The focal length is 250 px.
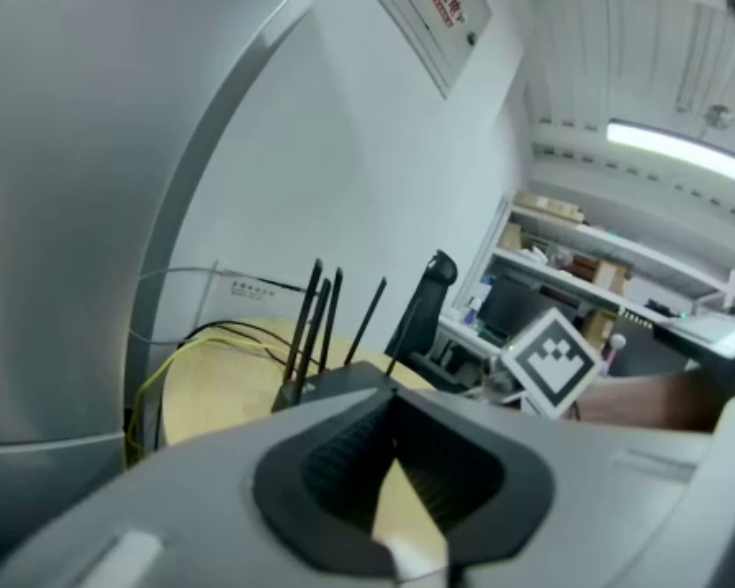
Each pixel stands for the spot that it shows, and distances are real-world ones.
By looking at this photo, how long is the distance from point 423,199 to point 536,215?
1.487m

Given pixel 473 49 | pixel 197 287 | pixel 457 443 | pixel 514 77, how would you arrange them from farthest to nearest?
1. pixel 514 77
2. pixel 473 49
3. pixel 197 287
4. pixel 457 443

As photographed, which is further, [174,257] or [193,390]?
[174,257]

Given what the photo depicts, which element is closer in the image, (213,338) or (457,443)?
(457,443)

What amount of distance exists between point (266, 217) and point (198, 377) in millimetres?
360

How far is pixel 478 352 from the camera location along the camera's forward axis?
1477 millimetres

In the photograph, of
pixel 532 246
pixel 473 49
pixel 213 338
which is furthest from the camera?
pixel 532 246

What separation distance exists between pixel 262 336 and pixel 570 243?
2498 mm

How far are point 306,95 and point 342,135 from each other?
5.16 inches

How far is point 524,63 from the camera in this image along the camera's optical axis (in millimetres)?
1269

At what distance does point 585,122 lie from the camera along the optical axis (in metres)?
1.458

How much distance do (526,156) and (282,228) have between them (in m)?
2.567

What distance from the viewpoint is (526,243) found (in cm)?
193.8

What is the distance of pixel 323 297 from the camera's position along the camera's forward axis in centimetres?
25.7

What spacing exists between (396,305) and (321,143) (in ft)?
2.243

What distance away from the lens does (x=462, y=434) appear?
68mm

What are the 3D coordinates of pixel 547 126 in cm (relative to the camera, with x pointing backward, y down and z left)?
(-176.7, -162.1, -178.3)

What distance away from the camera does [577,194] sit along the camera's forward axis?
1.946m

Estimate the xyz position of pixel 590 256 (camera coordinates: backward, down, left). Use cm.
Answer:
(-182.0, -31.0, -209.8)

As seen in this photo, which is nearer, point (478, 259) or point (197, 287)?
point (197, 287)

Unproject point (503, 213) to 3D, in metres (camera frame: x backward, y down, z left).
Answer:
(-1.869, -0.673, -1.164)

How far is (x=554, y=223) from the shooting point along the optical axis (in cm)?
162.6

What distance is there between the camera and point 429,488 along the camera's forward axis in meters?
0.084
